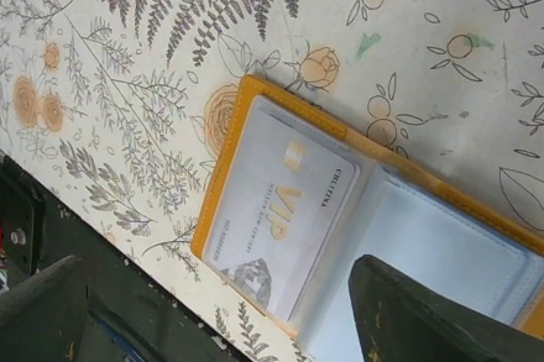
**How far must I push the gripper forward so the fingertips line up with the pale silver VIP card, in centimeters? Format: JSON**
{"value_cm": 7.3}

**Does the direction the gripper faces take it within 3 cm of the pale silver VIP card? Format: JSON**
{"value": false}

